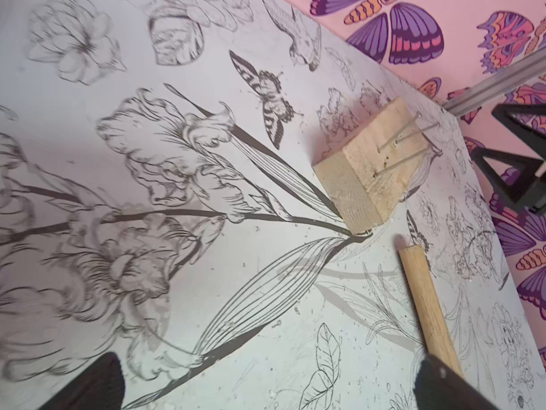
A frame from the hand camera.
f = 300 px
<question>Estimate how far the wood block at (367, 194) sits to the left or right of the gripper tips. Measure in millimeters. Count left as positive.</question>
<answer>-93</answer>
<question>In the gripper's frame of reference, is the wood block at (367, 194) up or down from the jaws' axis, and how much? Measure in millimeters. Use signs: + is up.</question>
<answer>-38</answer>
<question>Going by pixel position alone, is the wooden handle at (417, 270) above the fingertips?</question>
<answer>yes</answer>
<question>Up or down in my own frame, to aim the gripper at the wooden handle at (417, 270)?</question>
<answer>down</answer>
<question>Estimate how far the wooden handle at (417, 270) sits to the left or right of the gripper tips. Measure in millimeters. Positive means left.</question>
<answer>-165</answer>
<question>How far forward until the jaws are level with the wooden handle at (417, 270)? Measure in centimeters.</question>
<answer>20.7</answer>
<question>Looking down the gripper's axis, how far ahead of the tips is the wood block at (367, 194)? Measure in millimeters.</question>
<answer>200</answer>
